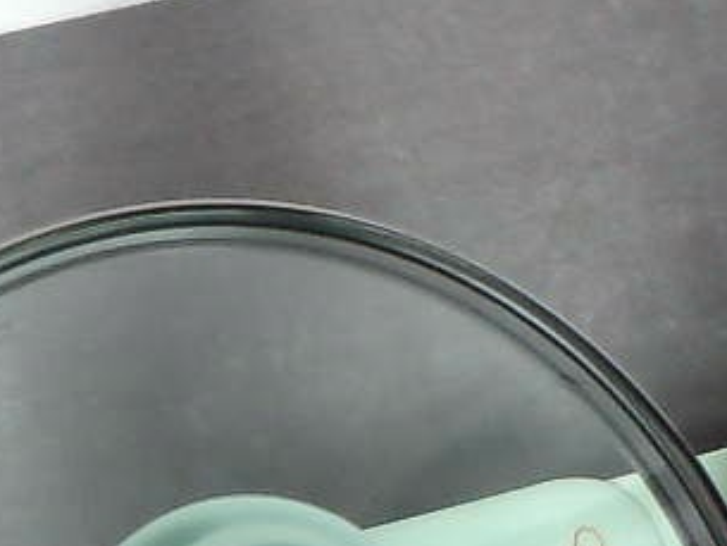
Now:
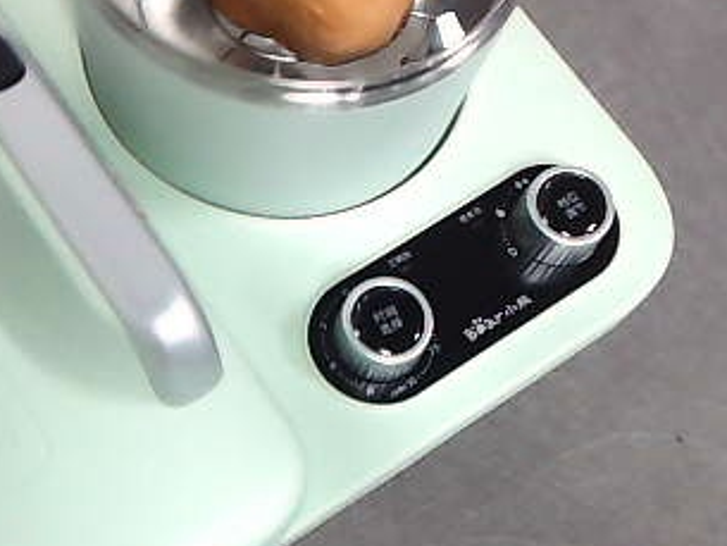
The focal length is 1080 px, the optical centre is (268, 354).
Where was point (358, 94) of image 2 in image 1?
out of view
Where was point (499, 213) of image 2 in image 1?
out of view
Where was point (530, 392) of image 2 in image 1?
out of view
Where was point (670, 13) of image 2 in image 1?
out of view
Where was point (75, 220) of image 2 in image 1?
out of view
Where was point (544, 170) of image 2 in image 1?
out of view
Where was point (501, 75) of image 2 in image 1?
out of view
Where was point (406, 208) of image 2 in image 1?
out of view
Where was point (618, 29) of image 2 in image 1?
out of view
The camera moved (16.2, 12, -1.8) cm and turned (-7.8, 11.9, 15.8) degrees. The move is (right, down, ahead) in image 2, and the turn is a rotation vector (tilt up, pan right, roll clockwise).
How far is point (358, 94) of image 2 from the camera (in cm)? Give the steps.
Match in image 1: out of view, so can't triangulate
Estimated depth ≈ 33.1 cm
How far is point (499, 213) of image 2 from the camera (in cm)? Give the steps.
Match in image 1: out of view, so can't triangulate
Estimated depth ≈ 41.4 cm
